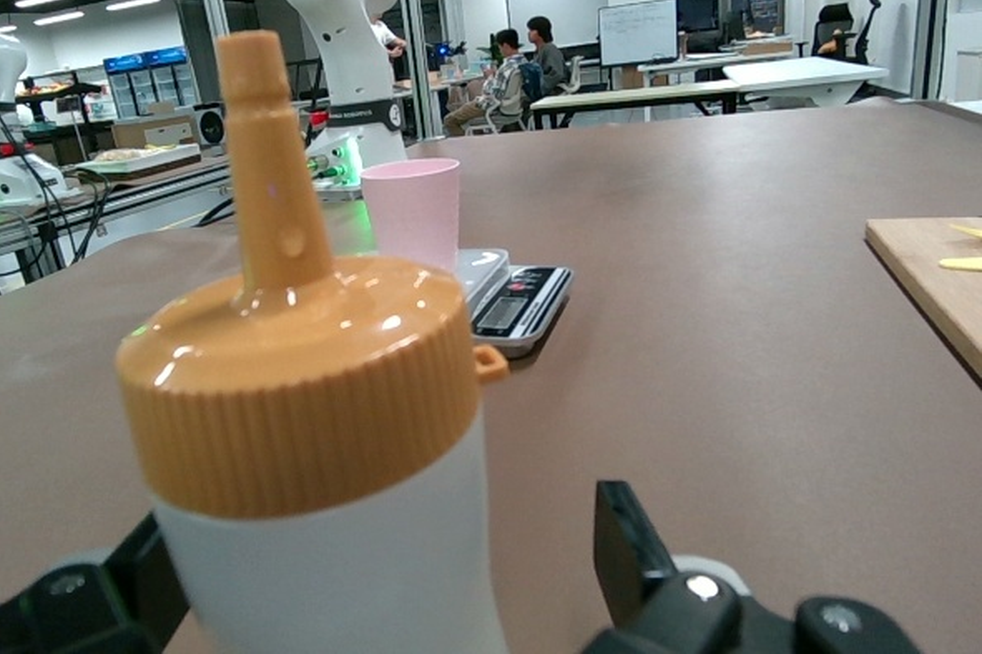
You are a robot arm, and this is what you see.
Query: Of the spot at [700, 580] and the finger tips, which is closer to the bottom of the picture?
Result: The spot at [700, 580]
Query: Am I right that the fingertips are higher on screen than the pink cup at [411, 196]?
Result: No
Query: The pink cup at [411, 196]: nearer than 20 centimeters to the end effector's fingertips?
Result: No
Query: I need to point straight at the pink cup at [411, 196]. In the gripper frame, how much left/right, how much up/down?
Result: 1.7 centimeters to the left; 6.9 centimeters up
